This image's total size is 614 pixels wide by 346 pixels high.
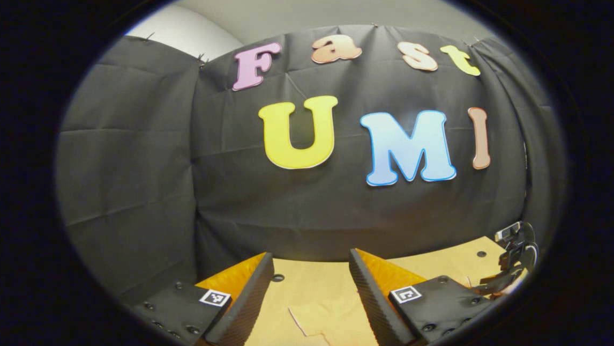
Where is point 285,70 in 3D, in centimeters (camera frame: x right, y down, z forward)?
(-11.4, -61.3, 74.4)

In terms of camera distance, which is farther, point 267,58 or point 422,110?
point 267,58

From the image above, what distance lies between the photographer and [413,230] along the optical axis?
594mm

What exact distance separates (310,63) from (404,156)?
69.2 centimetres

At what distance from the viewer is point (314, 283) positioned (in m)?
0.526

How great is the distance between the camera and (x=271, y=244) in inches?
28.88

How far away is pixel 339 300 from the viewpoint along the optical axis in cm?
41.2

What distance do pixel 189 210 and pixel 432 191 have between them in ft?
4.096

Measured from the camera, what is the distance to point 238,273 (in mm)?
96

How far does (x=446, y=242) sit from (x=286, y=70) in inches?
49.92

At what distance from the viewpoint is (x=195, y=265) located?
72.2cm

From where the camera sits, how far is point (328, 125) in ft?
2.263

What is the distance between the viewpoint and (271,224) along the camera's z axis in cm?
73.3

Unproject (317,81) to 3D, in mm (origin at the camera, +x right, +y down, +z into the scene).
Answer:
(48, -498, 711)

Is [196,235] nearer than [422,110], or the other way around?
[422,110]

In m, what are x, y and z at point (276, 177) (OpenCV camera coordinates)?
(-0.131, 0.024, 0.732)

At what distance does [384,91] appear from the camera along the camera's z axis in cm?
63.4

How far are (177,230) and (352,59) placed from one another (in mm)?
1383

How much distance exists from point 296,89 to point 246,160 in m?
0.452

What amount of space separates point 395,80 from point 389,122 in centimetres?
27.1
